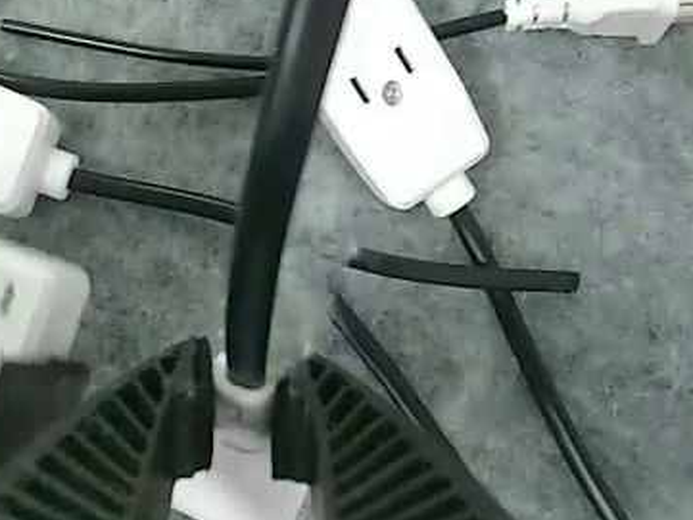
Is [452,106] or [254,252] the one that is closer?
[254,252]

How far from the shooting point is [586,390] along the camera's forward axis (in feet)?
0.694

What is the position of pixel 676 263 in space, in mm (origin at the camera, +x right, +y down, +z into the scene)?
(80, 1, 217)

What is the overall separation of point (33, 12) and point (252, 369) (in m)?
0.143

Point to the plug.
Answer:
(235,503)

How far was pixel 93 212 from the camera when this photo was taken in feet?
0.699

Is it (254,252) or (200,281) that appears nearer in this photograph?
(254,252)

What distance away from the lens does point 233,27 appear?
222mm

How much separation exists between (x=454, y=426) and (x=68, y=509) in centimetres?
12.9

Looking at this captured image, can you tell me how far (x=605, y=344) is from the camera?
0.213m

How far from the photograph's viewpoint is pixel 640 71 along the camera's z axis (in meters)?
0.224

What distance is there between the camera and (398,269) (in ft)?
0.681

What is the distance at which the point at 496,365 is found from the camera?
21.1 cm

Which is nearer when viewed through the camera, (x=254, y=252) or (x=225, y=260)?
(x=254, y=252)

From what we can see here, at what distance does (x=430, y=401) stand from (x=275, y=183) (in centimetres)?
11.7

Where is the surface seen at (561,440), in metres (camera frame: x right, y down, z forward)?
(0.050, 0.042, 0.206)

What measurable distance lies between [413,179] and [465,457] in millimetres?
67

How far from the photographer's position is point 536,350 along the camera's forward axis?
0.688 feet
